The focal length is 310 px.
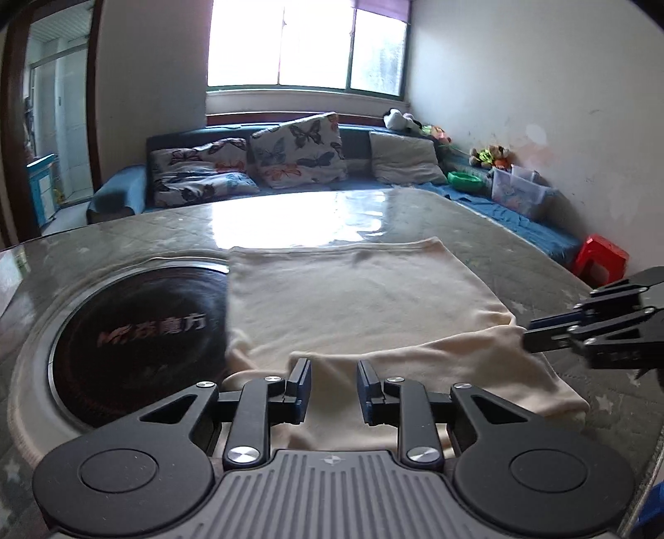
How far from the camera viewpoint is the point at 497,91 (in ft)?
6.077

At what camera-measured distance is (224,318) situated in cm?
27.6

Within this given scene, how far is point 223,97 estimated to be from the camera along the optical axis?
7.020 ft

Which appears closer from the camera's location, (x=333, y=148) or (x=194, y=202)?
(x=194, y=202)

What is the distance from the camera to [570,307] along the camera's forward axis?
1.084ft

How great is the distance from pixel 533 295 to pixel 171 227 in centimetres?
54.1

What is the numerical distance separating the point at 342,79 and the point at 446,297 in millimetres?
3096

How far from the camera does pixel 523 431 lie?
61 millimetres

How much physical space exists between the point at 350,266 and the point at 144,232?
331 mm

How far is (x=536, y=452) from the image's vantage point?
0.053 meters

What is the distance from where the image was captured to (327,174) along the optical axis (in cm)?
194.4

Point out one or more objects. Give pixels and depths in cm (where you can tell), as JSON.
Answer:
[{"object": "cream garment", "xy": [357, 307], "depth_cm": 29.4}, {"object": "window", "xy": [307, 42]}, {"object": "red stool", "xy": [600, 259]}, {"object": "quilted table cover", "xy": [552, 270], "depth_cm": 42.2}, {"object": "round black cooktop", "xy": [137, 332], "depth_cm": 24.7}]

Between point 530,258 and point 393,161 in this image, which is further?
point 393,161

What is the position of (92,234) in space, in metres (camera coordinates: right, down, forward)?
(-0.422, -0.100, 0.411)

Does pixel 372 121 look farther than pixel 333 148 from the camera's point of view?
Yes

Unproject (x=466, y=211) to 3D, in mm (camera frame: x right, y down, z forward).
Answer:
(289, -176, 612)

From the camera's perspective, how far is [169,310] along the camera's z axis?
0.911ft

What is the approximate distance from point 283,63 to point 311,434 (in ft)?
10.104
